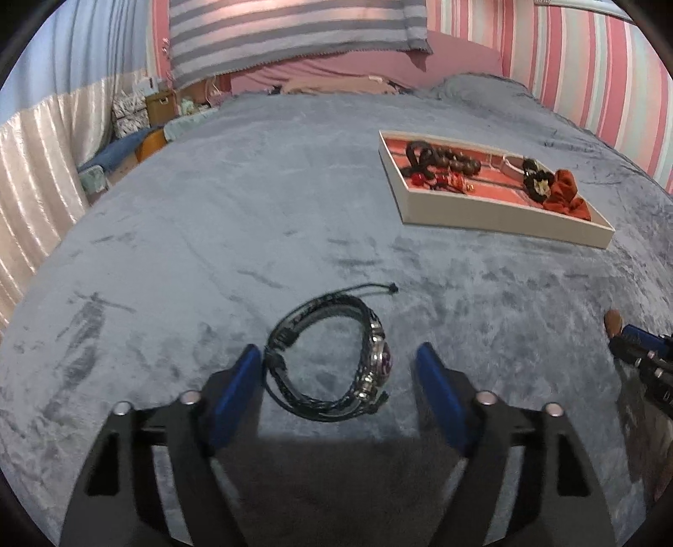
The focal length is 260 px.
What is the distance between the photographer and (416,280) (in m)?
0.176

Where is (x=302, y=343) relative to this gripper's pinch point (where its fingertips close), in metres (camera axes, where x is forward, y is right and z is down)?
(0.011, -0.019, 0.003)

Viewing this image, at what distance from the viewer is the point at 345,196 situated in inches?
10.32

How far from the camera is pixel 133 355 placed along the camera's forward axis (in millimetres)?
125

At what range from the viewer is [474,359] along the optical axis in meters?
0.130

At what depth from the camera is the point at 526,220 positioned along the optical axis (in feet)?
0.678

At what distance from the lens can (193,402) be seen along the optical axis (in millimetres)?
66

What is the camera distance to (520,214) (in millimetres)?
204

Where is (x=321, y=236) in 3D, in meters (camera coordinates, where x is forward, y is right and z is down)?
(0.212, -0.013, -0.033)

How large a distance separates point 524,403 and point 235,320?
181mm

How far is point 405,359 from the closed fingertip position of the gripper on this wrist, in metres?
0.039

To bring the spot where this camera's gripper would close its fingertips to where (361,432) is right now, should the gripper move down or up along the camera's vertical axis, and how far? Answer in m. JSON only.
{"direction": "down", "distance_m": 0.039}

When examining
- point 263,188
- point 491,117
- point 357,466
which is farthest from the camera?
point 491,117

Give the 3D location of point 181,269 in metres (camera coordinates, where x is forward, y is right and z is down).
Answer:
(0.183, -0.127, -0.005)

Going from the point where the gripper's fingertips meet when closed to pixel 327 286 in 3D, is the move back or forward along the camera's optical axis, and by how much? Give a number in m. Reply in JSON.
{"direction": "forward", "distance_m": 0.041}

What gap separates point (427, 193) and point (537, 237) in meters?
0.146

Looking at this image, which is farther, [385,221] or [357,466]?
[385,221]

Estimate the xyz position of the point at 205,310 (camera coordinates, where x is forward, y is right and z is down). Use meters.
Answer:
(0.155, -0.088, 0.023)

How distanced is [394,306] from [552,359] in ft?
0.391

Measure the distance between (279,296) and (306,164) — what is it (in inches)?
9.29

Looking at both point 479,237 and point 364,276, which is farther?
point 479,237

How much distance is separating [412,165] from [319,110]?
55.6 centimetres

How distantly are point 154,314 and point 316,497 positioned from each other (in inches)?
6.13

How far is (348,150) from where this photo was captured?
0.380 meters

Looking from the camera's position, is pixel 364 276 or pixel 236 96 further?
pixel 236 96

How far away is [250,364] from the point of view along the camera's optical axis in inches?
3.88

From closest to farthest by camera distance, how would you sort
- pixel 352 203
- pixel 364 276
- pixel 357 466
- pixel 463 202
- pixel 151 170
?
pixel 357 466 < pixel 364 276 < pixel 463 202 < pixel 352 203 < pixel 151 170
